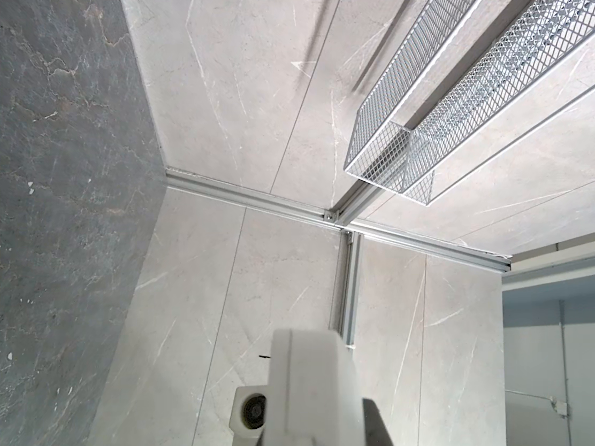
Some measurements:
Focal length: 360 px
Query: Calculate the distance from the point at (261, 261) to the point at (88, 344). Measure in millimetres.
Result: approx 408 mm
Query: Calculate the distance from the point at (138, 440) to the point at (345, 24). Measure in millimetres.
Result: approx 790 mm
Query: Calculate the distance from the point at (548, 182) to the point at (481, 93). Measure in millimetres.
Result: approx 306 mm
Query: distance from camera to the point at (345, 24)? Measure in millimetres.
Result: 408 mm.
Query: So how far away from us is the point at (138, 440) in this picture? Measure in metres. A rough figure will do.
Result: Roughly 0.74 m from the viewpoint.
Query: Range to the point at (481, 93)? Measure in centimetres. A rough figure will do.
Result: Close to 41 cm.
